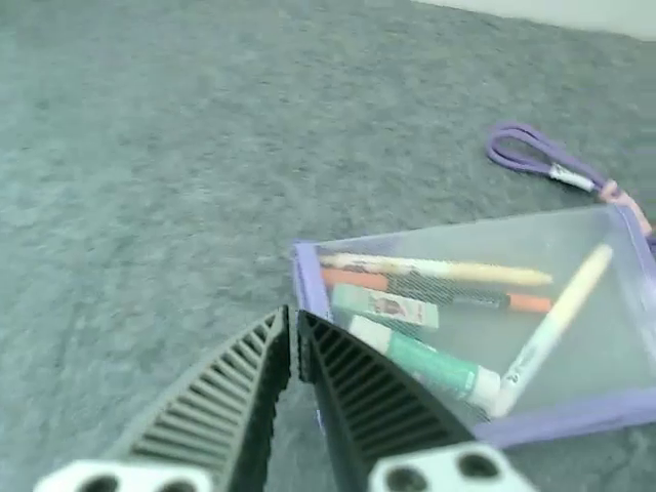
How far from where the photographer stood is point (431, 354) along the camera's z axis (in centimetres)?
23.3

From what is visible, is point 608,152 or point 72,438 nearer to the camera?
point 72,438

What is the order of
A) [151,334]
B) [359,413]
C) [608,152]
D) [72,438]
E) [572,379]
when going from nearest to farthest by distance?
[359,413] → [72,438] → [151,334] → [572,379] → [608,152]

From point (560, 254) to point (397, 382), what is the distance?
0.250 m

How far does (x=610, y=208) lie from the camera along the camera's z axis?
32.6cm

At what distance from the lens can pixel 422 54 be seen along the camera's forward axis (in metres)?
0.401

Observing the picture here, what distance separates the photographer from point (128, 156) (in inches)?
11.63

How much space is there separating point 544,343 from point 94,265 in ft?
0.845

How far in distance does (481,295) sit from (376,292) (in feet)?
0.237

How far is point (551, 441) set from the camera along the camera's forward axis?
0.240m

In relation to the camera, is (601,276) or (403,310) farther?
(601,276)

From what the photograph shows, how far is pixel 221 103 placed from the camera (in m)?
0.333

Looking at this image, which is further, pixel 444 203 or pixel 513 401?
pixel 444 203

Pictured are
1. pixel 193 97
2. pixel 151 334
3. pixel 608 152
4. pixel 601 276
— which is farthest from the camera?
pixel 608 152

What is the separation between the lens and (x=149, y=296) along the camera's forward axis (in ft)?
0.817

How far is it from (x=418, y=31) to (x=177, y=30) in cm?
20.8

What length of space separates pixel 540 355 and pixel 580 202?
0.435 ft

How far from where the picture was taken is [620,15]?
453 mm

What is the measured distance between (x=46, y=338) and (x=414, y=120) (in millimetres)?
280

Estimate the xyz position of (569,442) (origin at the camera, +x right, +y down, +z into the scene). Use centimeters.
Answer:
(12.6, 10.2, 24.1)

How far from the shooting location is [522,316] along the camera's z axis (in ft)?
0.912

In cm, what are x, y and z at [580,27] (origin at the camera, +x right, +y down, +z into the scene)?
(25.5, -22.0, 46.4)

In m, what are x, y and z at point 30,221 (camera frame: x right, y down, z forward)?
(-0.166, -0.014, 0.261)
